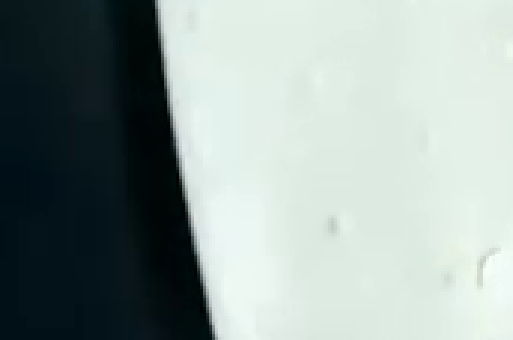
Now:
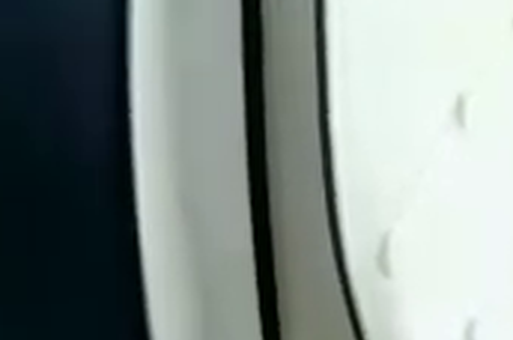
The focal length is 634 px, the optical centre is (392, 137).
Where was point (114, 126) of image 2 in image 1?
[156, 131]
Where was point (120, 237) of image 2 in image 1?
[161, 192]
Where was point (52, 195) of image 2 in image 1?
[122, 170]
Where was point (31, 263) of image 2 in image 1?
[111, 207]
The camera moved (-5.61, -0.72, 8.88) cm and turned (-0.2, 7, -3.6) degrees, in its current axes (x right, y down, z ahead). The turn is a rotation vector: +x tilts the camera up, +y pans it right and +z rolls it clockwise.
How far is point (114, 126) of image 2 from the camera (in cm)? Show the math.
Match in image 1: (156, 131)
Lens distortion: too large to triangulate
Depth by eye ≈ 12.0 cm
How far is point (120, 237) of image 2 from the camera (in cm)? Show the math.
Match in image 1: (161, 192)
Lens distortion: too large to triangulate
Depth by eye ≈ 11.9 cm
